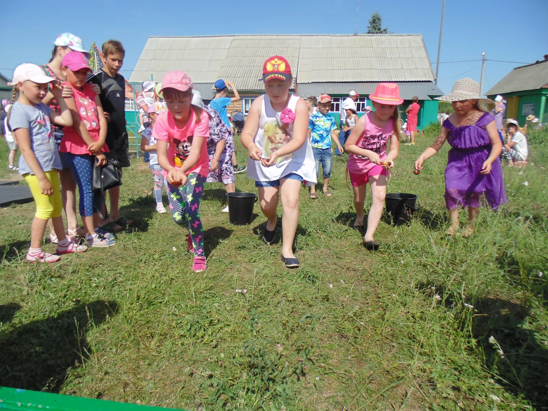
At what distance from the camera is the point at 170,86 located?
3.16 metres

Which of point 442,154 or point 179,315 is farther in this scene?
point 442,154

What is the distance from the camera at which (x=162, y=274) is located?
11.4 ft

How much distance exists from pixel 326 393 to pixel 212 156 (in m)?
3.86

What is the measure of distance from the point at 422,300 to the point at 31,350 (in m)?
2.76

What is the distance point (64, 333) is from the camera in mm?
2569

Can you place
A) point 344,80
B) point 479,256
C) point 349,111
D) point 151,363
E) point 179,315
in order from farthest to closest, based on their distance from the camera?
point 344,80 > point 349,111 > point 479,256 > point 179,315 > point 151,363

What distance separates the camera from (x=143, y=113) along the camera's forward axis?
21.6ft

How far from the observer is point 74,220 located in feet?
14.5

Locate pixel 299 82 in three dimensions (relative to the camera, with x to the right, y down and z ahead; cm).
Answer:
(192, -918, 2806)

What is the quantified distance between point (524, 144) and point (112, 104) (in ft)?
33.5

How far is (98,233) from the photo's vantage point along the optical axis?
424 centimetres

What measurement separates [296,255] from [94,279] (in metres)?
1.97

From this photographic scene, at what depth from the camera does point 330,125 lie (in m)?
7.46

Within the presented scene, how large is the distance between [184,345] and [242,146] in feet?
42.8

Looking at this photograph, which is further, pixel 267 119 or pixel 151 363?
pixel 267 119

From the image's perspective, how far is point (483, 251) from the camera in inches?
141

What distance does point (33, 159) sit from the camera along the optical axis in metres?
3.28

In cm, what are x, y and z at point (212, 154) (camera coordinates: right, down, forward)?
(-88, -73, 539)

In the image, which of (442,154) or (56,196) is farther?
(442,154)

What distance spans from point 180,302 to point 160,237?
1.62m

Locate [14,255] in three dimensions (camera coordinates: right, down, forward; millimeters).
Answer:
(-2704, 521, 3914)

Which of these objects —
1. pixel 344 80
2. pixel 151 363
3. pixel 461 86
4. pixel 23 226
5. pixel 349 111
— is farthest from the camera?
pixel 344 80
